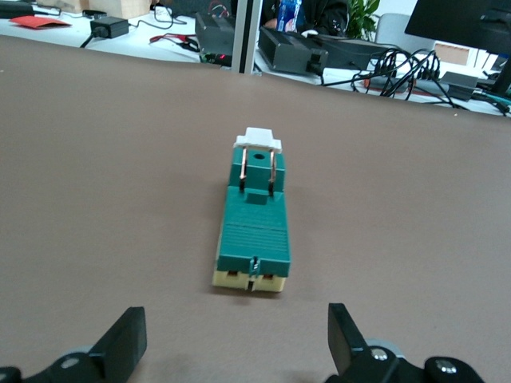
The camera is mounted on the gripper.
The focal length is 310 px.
- With the gripper opened to 0.03 m, will the load switch fit between the fingers? True or false?
= false
- What distance separates the load switch from the camera? Report lengths in metres. Number only.
= 0.200
